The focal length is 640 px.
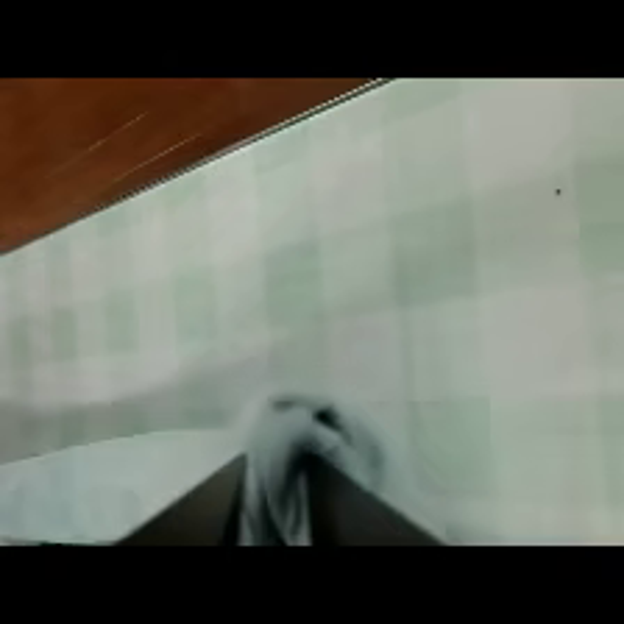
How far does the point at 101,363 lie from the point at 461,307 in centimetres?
27.3

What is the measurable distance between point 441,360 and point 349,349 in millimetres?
47

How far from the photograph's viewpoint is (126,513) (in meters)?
0.418

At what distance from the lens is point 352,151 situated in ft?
0.958

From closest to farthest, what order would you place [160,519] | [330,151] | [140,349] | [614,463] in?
[160,519]
[614,463]
[330,151]
[140,349]

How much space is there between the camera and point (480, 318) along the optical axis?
0.250 meters

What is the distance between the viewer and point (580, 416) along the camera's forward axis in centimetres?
22.4

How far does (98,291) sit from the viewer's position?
445mm

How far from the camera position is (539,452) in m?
0.235

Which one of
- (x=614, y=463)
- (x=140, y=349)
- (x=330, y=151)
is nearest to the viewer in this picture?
(x=614, y=463)

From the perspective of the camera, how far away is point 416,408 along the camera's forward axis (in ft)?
0.887

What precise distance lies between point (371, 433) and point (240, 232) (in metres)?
0.131

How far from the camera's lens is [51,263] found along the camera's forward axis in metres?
0.487

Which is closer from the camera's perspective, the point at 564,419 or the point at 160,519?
the point at 160,519

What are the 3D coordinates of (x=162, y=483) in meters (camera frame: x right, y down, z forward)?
(-0.066, 0.084, 0.392)

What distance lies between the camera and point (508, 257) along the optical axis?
0.796ft

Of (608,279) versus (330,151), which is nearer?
(608,279)

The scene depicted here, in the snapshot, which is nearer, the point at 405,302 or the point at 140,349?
the point at 405,302

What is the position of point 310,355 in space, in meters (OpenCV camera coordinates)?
(0.019, 0.004, 0.311)

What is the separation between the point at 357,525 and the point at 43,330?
16.31 inches

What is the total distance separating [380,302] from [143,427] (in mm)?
194

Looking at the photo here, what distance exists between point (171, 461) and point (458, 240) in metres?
0.218

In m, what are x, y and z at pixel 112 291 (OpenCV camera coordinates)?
(-0.107, -0.038, 0.433)
